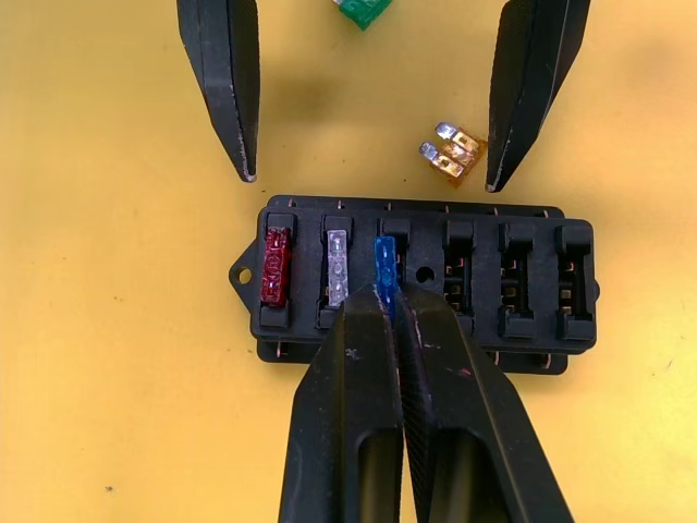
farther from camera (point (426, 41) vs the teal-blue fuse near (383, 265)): Point (426, 41).
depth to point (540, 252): 11cm.
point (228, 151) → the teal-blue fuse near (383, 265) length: 5cm.
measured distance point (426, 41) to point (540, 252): 9cm.
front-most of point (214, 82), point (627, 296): Point (214, 82).
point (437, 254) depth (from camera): 11cm.
